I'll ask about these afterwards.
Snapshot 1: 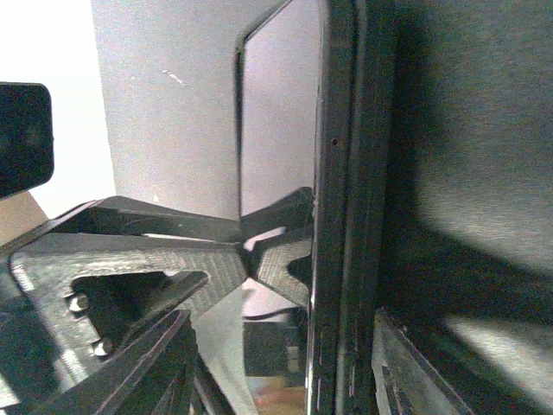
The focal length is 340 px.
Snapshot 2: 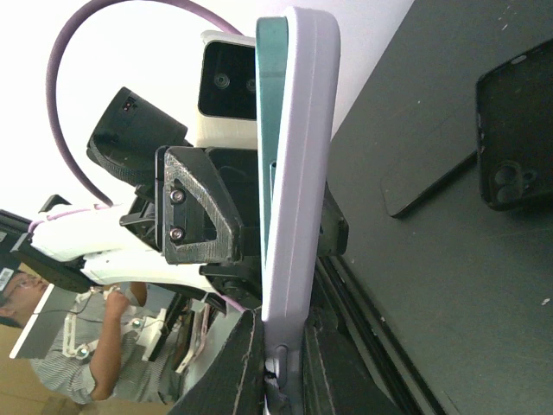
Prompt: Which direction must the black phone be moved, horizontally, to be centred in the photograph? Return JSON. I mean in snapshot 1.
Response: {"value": "right"}

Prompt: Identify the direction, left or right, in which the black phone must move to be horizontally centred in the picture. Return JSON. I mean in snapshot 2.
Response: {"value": "left"}

